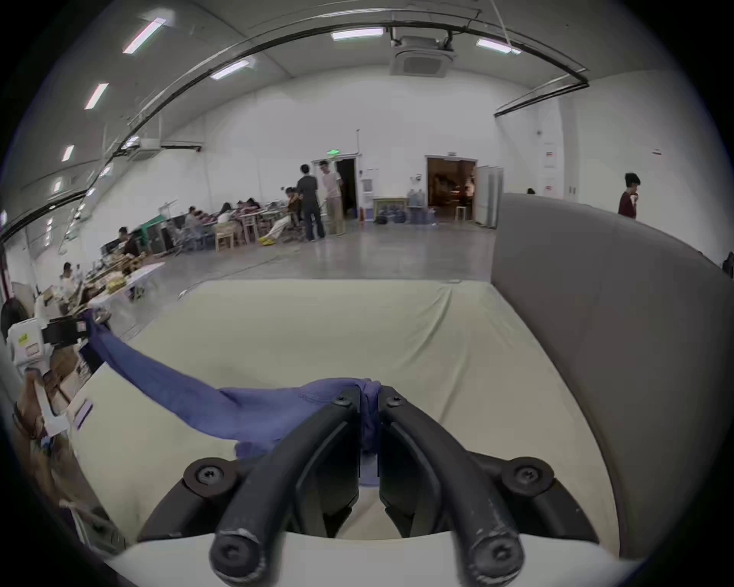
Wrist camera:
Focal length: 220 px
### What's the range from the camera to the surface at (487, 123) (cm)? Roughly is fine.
473 centimetres.

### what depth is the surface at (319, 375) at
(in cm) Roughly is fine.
61 centimetres.

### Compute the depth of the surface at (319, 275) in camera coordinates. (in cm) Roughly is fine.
275 centimetres.

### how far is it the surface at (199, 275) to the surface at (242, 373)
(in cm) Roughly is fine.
363 centimetres.

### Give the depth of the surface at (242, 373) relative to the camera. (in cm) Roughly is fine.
61 centimetres.

